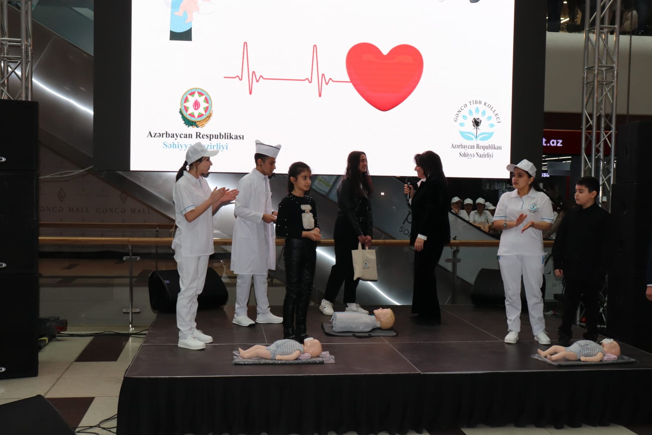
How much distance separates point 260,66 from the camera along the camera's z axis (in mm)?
6121

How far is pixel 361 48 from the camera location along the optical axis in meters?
6.34

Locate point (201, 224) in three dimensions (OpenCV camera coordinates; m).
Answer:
(-0.89, 0.05, 4.12)

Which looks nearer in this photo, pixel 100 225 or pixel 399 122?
pixel 399 122

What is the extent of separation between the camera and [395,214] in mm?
8375

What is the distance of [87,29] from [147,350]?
219 inches

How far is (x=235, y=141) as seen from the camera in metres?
6.09

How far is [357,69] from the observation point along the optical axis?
20.8 feet

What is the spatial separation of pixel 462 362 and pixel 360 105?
11.2 feet

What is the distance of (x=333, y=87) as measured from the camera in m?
6.30

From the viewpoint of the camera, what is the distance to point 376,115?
6.41m

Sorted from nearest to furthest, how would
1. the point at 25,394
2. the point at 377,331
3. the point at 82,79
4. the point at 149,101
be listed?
the point at 25,394 < the point at 377,331 < the point at 149,101 < the point at 82,79

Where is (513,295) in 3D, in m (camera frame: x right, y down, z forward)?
(1.47, 0.61, 4.52)

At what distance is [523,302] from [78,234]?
8.78 m

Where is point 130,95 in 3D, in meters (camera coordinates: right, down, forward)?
(-2.01, -1.25, 5.92)

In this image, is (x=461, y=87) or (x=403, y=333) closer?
(x=403, y=333)

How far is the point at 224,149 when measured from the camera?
6.07 m

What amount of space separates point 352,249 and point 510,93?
110 inches

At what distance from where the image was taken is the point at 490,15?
6566 mm

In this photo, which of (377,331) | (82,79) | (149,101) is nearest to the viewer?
(377,331)

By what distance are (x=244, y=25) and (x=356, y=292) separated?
307cm

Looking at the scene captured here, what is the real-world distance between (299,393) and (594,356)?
77.7 inches
